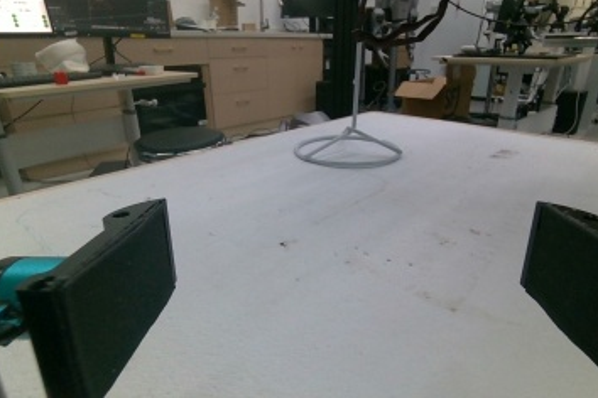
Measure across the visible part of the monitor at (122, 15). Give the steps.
Actual size ≈ 52.0 cm
Opposite edges: (49, 15), (168, 15)
Size in the image = 168 - 49 = 119 px
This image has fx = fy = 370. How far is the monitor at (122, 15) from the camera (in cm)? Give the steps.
Distance from the camera = focal length · actual size / size in the image = 370 · 52.0 / 119 = 161.7 cm
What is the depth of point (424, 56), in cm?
367.1
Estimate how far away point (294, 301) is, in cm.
20.6
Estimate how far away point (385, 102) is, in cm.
367.2
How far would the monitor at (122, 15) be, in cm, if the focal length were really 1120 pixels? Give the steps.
Distance from the camera = focal length · actual size / size in the image = 1120 · 52.0 / 119 = 489.4 cm
